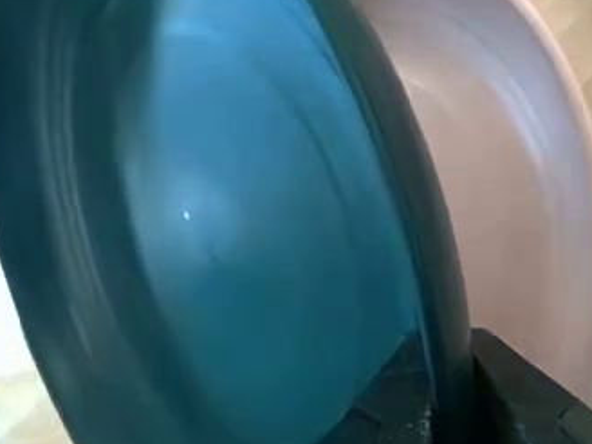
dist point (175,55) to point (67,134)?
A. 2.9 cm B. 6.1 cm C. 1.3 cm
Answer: B
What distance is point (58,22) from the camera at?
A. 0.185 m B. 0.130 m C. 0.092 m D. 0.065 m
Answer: A
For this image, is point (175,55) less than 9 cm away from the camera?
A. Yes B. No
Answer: B
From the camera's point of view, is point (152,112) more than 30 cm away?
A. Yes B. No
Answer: B
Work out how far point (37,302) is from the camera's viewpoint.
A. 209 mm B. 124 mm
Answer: A
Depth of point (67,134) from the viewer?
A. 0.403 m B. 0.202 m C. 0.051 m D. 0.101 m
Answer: B
